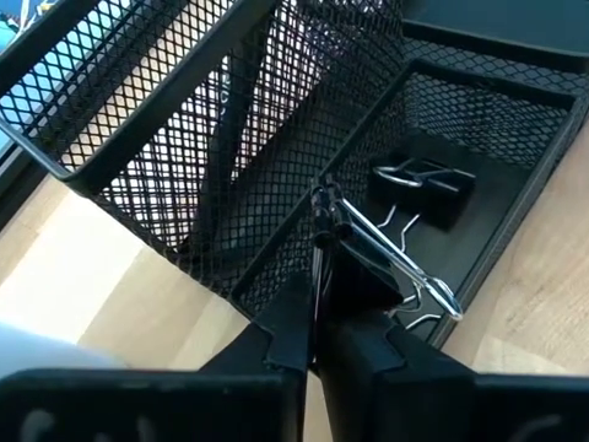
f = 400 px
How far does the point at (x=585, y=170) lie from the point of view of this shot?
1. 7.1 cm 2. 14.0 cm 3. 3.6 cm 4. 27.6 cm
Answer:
2.
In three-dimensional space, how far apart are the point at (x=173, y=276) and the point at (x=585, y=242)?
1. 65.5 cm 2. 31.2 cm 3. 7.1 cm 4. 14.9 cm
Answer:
4.
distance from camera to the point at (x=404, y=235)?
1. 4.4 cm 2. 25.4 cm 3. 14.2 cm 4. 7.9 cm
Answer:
3.
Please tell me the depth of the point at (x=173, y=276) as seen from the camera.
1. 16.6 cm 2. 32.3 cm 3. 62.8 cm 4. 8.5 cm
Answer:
1.
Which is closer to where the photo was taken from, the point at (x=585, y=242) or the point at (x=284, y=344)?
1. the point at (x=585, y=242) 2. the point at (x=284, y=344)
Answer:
2.
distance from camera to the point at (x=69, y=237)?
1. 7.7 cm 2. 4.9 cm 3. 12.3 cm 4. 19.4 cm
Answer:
4.
